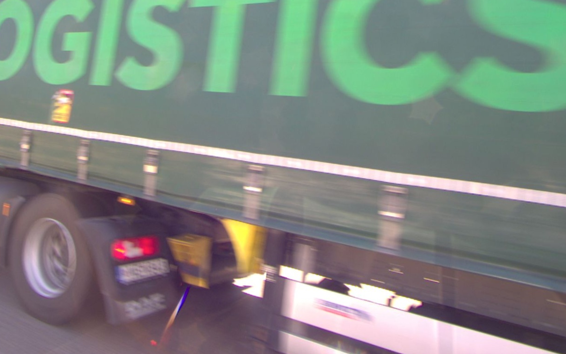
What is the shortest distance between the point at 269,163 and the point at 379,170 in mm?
626

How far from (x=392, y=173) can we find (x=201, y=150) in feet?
3.83

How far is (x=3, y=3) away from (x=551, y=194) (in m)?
4.19

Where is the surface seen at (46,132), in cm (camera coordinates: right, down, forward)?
(-184, -33, 341)

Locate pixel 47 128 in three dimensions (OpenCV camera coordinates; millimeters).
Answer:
(-1838, -362, 3405)

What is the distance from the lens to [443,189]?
2.15 m

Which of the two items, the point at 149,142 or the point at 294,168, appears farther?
the point at 149,142

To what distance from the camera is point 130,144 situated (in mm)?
3024

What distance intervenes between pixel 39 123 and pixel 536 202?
10.7 feet

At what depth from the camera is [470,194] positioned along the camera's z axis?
2115 millimetres

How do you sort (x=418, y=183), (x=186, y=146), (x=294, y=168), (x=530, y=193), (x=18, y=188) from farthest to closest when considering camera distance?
(x=18, y=188), (x=186, y=146), (x=294, y=168), (x=418, y=183), (x=530, y=193)

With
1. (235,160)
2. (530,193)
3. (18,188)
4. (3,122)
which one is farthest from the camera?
(18,188)

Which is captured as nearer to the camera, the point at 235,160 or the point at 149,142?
the point at 235,160

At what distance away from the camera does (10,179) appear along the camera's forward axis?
14.5 feet

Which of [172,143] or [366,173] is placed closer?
[366,173]

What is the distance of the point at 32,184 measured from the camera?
13.9 ft

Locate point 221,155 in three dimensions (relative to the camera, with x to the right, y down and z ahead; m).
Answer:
(-0.37, -0.12, 2.71)

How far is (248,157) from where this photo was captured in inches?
103

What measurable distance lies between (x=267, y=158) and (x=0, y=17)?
294 cm

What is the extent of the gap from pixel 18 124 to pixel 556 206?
145 inches

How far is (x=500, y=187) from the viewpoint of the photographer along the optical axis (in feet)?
6.73

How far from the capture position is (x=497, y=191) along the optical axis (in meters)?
2.04

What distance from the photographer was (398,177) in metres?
2.21
